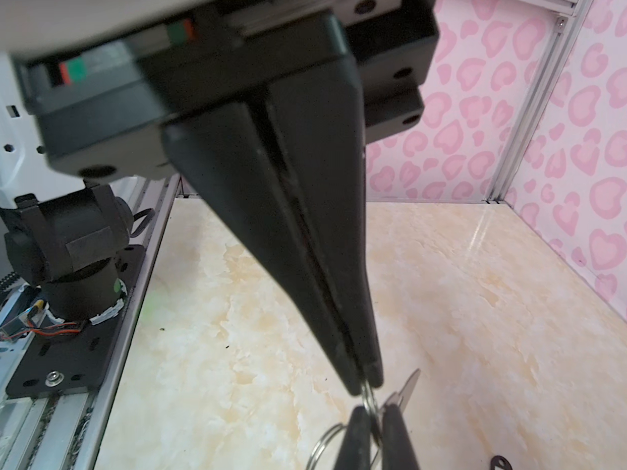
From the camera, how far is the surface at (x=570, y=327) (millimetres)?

About 463 mm.

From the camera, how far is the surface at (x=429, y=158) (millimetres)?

About 748 mm.

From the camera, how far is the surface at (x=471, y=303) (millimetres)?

About 487 mm.

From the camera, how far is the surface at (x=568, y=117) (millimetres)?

About 614 mm.

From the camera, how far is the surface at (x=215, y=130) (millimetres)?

About 79 mm.

